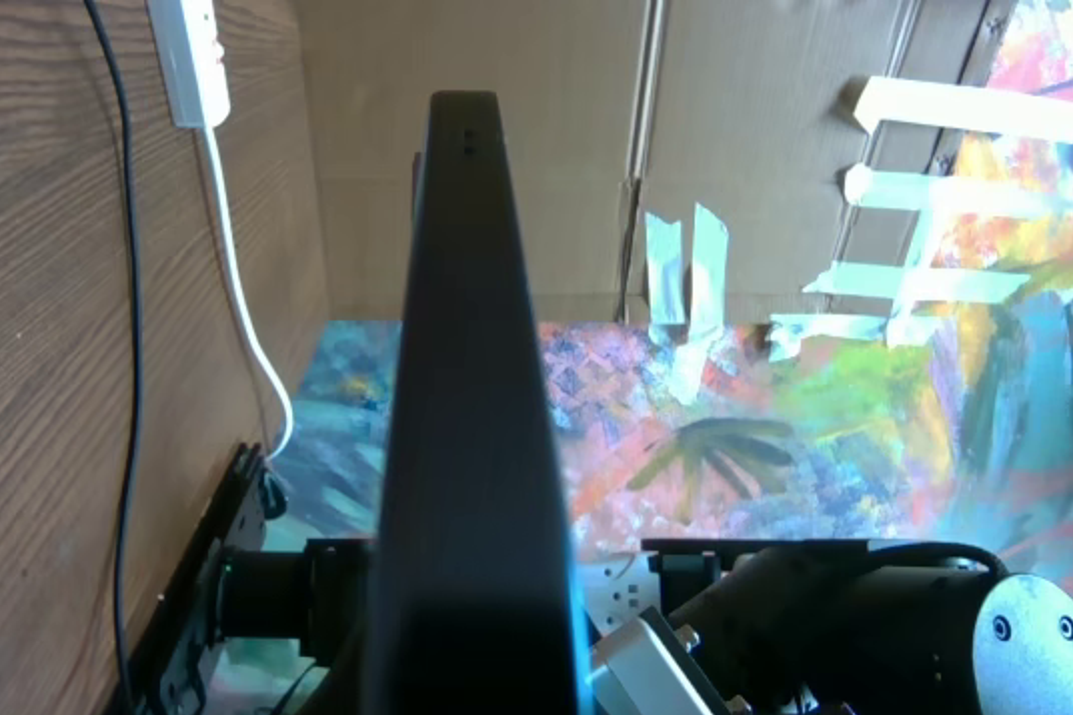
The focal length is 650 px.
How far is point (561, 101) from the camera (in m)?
0.846
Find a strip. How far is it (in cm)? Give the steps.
Position in the image: (853, 279)
Edge pixels: (818, 278), (1016, 289)
Span in the image = sqrt((1016 - 818)**2 + (289 - 278)**2) = 198 px
Real span ~ 31.5 cm
Depth = focal length * real span / span in the image = 650 * 31.5 / 198 = 103.4 cm
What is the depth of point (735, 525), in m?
1.219
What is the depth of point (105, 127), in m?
0.379
